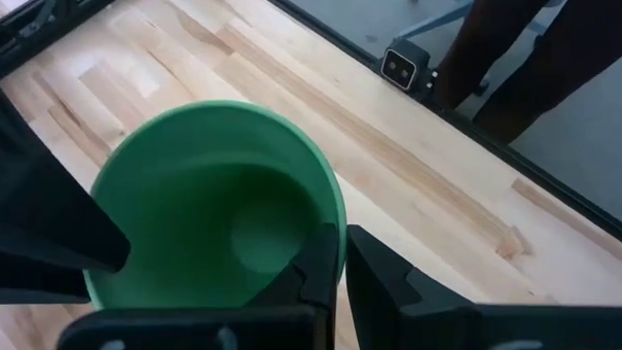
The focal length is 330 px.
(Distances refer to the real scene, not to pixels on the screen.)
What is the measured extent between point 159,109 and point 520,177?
0.450 meters

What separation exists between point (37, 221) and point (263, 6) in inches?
19.28

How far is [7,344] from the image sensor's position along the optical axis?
0.335 meters

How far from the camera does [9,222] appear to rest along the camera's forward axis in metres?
0.076

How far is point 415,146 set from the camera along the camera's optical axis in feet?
1.311

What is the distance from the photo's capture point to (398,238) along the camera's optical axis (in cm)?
35.9

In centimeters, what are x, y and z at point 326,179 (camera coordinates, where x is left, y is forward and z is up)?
(-0.5, 10.8, -0.2)

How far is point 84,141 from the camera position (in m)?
0.423

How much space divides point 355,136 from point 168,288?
1.030 ft

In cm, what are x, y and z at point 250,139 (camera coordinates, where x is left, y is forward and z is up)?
(2.4, 13.3, 1.4)

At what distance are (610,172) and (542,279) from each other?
1230 millimetres

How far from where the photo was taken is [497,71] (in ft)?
4.464

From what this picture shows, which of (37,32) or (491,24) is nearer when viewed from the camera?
(37,32)

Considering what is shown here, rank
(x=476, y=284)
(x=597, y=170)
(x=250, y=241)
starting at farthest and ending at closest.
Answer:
(x=597, y=170)
(x=476, y=284)
(x=250, y=241)

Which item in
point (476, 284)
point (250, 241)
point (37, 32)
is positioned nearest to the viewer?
point (250, 241)

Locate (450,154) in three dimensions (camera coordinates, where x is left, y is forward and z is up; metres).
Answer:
(-0.165, 0.393, 0.023)

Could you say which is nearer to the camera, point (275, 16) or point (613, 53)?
point (275, 16)

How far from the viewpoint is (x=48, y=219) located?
3.29 inches

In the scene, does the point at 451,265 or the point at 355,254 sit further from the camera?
the point at 451,265

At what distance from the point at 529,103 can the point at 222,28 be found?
0.913m

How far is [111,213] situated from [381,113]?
355 millimetres

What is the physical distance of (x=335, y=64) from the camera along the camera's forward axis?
45.0 cm

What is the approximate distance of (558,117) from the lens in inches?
51.31
